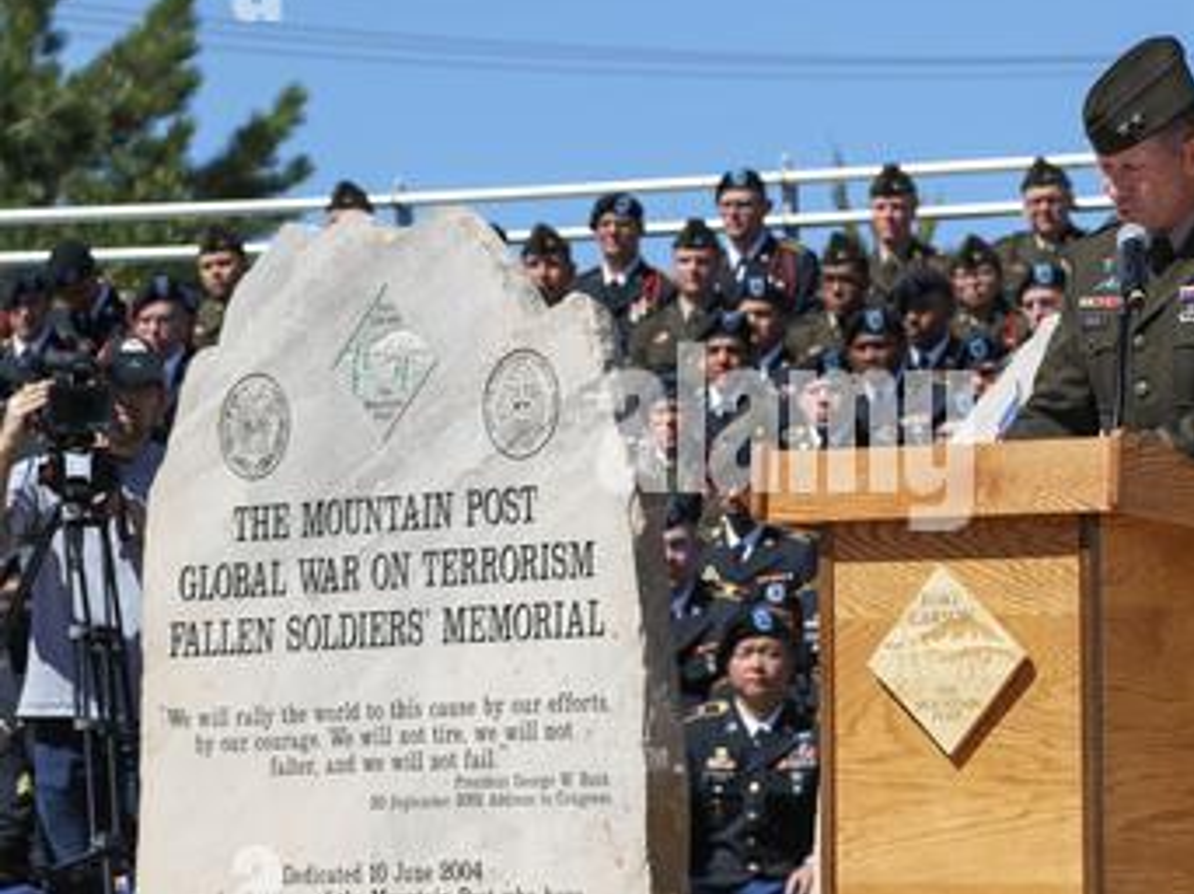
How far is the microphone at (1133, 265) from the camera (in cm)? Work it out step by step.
Edges: (1133, 224), (1133, 305)
Actual size across the line of sight ~ 13.7 cm
Apparent size = 305 - 224 = 81 px
Focal length ~ 3290 px
Depth = focal length * actual size / apparent size = 3290 * 13.7 / 81 = 556.5 cm
